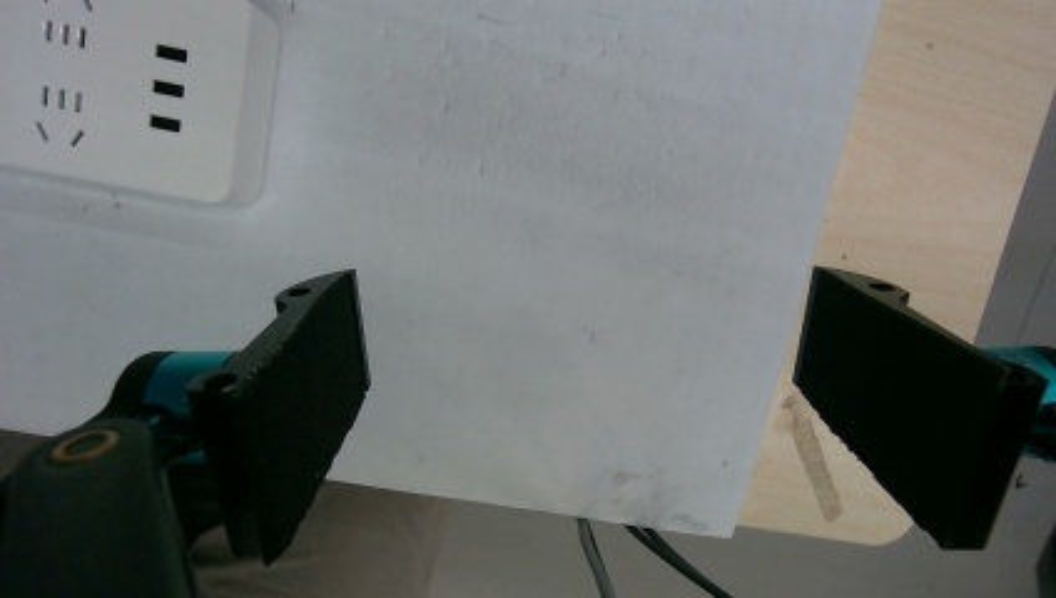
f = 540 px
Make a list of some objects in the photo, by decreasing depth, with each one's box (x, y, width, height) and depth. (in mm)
- white paper sheet: [0, 0, 877, 536], 266 mm
- white power strip: [0, 0, 279, 202], 220 mm

